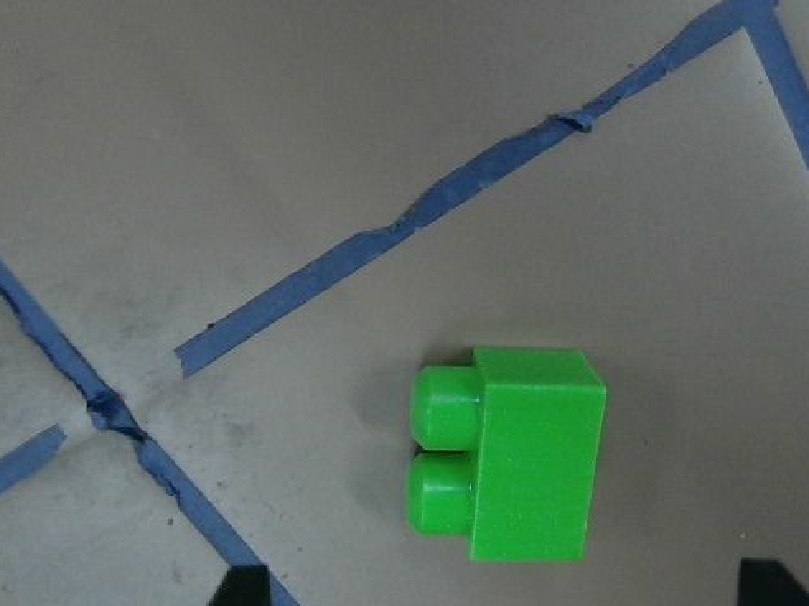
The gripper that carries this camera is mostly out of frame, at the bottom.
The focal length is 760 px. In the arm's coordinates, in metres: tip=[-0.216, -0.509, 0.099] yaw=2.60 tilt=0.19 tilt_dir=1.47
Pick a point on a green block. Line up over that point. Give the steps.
Green block: at (508, 425)
Going straight down, the gripper lands at: (462, 427)
Gap right in the image ≈ 0.014 m
Gap up in the image ≈ 0.002 m
Image right, in the arm's axes = (cos(yaw), sin(yaw)) = (cos(2.60), sin(2.60)) = (-0.857, 0.516)
Image up, in the arm's axes = (-sin(yaw), cos(yaw)) = (-0.516, -0.857)
Move = gap right · image right + gap up · image up = 0.014 · (-0.857, 0.516) + 0.002 · (-0.516, -0.857) = (-0.013, 0.006) m
New position = tip + move = (-0.216, -0.509) + (-0.013, 0.006) = (-0.229, -0.503) m
Length of the move = √((-0.013)² + 0.006²) = 0.014 m
Already lined up (within 0.02 m)? 0.014 < 0.02, so yes
